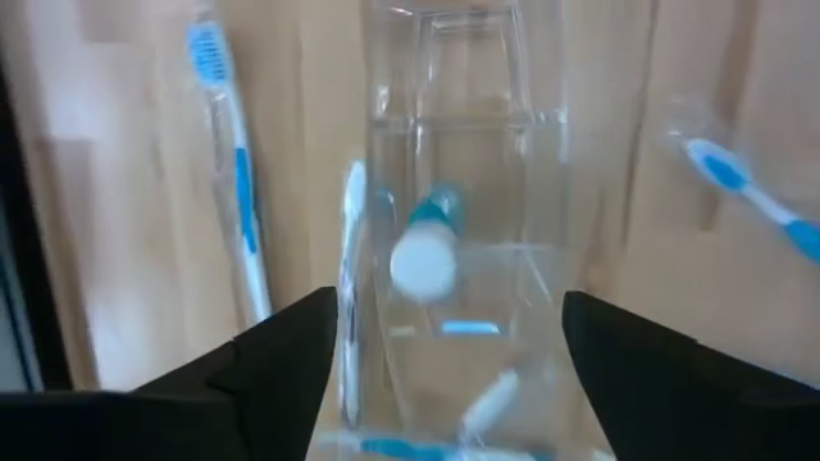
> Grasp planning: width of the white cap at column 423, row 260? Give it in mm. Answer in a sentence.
Width-wise, the white cap at column 423, row 260 comes in at 22mm.
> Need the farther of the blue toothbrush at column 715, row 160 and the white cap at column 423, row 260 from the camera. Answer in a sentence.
Between the blue toothbrush at column 715, row 160 and the white cap at column 423, row 260, the object deeper in the scene is the blue toothbrush.
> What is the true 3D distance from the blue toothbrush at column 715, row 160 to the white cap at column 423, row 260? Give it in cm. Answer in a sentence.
The actual distance between the blue toothbrush at column 715, row 160 and the white cap at column 423, row 260 is close to 16.1cm.
